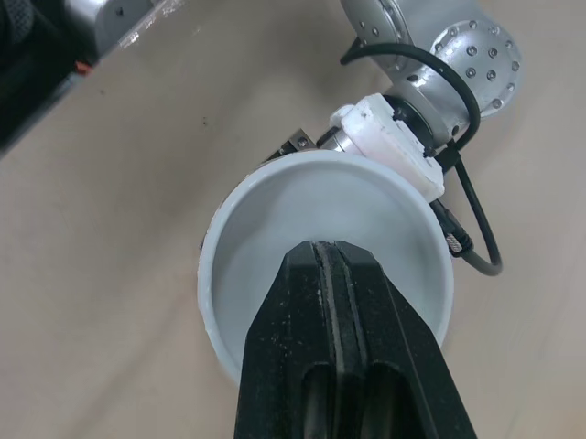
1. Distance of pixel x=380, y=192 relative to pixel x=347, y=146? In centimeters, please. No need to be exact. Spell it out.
Five centimetres
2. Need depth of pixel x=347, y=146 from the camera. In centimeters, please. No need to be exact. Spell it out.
Fourteen centimetres
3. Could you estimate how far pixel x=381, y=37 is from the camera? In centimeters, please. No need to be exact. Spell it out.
Twenty centimetres
